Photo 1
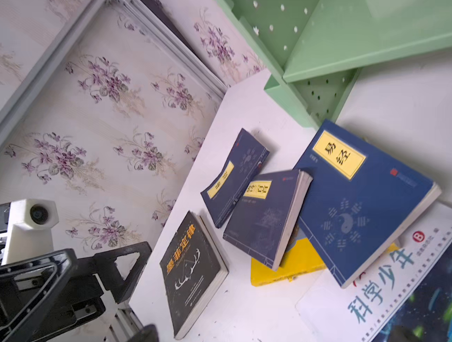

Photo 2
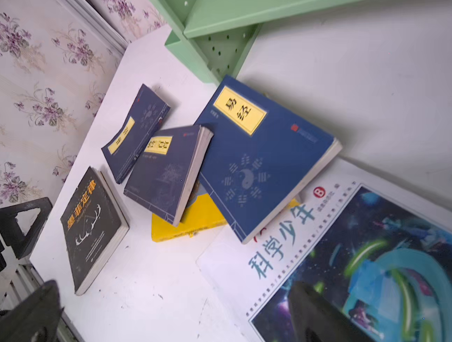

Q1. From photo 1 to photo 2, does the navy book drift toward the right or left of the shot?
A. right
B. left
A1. B.

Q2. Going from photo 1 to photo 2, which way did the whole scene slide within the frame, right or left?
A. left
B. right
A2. A.

